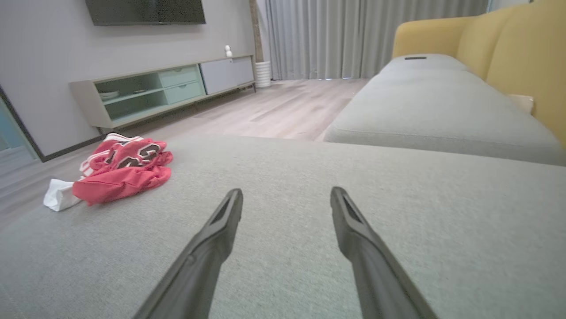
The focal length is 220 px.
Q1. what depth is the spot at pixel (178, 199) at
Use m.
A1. around 0.32 meters

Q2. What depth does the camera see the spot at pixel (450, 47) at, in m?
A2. around 2.11 meters

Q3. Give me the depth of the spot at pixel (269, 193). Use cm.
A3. around 30 centimeters

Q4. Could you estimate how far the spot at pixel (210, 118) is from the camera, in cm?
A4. around 219 centimeters

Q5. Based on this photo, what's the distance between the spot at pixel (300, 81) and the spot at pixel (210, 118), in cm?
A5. around 212 centimeters

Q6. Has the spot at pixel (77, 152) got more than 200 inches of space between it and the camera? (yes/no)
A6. no

